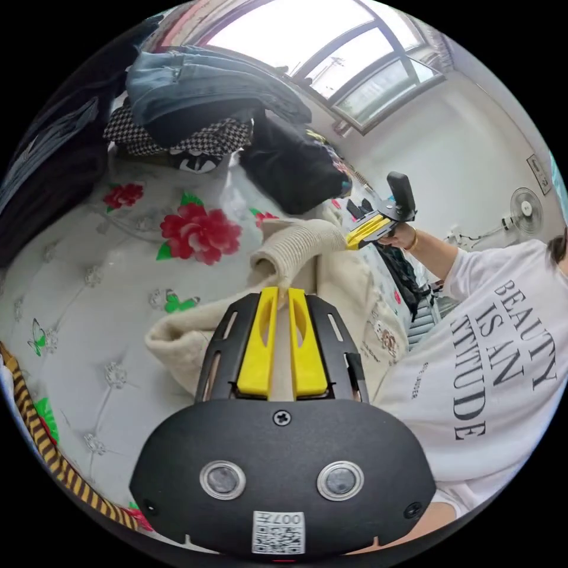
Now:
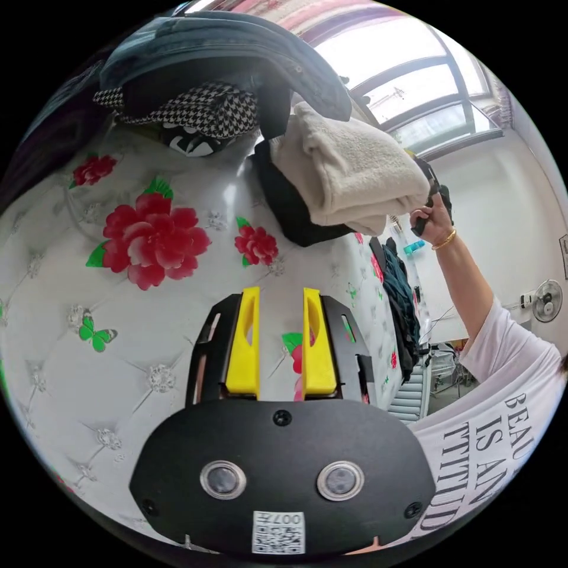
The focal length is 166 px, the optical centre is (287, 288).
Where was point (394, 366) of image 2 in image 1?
[399, 302]
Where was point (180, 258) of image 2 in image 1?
[227, 241]
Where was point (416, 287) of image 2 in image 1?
hidden
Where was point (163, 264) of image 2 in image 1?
[217, 246]
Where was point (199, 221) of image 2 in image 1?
[228, 216]
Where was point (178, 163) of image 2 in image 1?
[192, 179]
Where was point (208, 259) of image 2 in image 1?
[244, 239]
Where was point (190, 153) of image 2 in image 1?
[199, 170]
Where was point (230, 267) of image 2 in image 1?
[260, 241]
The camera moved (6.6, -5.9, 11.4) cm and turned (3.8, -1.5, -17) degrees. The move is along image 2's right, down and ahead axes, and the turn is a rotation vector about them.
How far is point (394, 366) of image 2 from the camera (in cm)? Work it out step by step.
In image 1: (399, 302)
Lens distortion: too large to triangulate
Estimated depth ≈ 60.6 cm
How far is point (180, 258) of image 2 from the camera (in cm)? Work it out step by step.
In image 1: (227, 241)
Lens distortion: too large to triangulate
Estimated depth ≈ 19.8 cm
